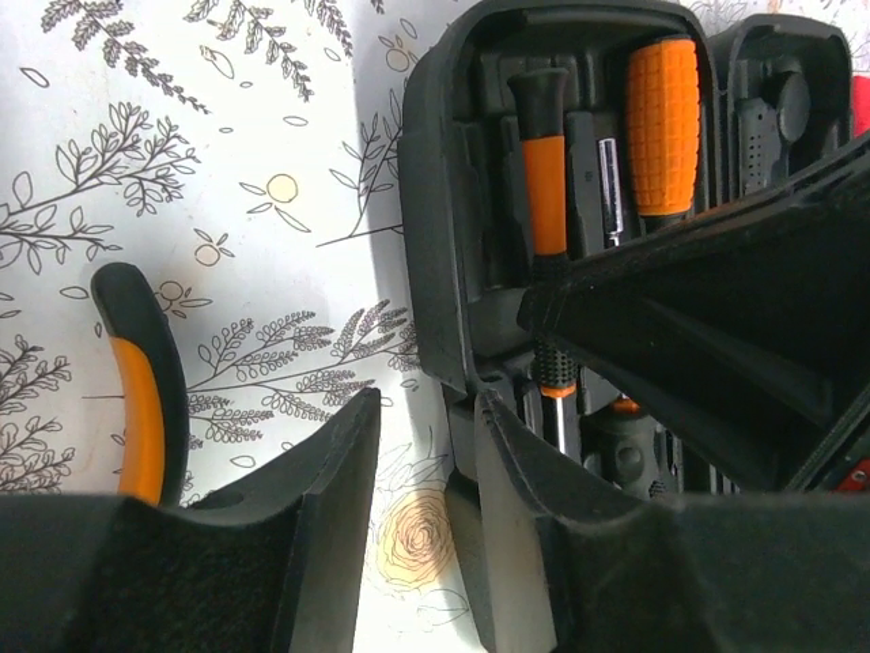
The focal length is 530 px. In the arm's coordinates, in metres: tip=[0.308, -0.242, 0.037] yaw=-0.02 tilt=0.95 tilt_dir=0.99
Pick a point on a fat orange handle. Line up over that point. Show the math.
Fat orange handle: pixel (662, 116)
Going straight down, the gripper lands at: (376, 383)
Offset right in the image ≈ 0.102 m
Offset up in the image ≈ 0.093 m
Image right, in the arm's axes = (cos(yaw), sin(yaw)) = (cos(-0.02), sin(-0.02)) = (1.000, -0.020)
Image up, in the arm's axes = (-sin(yaw), cos(yaw)) = (0.020, 1.000)
Move = offset right · image right + offset up · image up = 0.102 · (1.000, -0.020) + 0.093 · (0.020, 1.000) = (0.104, 0.091) m
Target = tip + move = (0.308, -0.242) + (0.104, 0.091) = (0.412, -0.151) m
Distance to move = √(0.104² + 0.091²) = 0.138 m
Lined up to begin with (within 0.02 m)? 0.138 ≥ 0.02, so no
